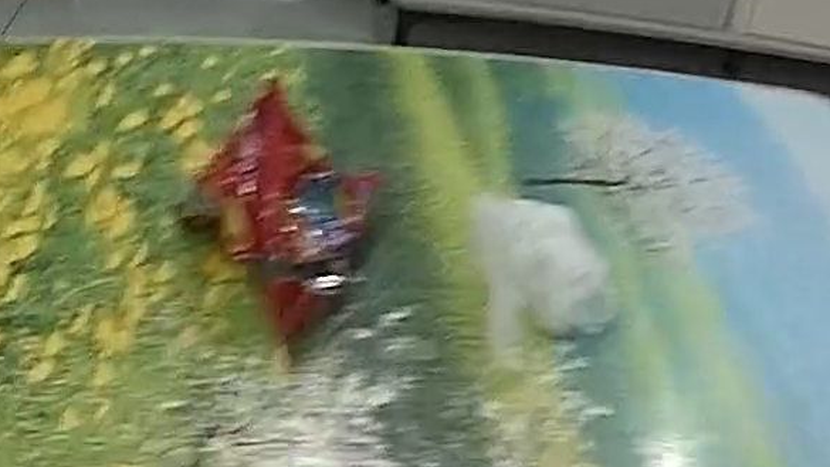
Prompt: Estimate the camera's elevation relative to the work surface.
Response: 216 mm

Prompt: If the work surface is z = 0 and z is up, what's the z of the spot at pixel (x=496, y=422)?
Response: 0 mm

